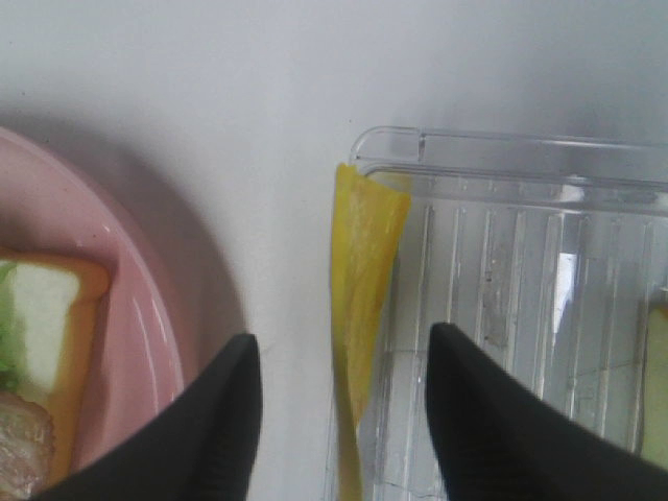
Using the gripper's own axes, the move from the fingertips to the upright yellow cheese slice at pixel (365,261) is 10 mm to the right, 10 mm up and 38 mm forward.
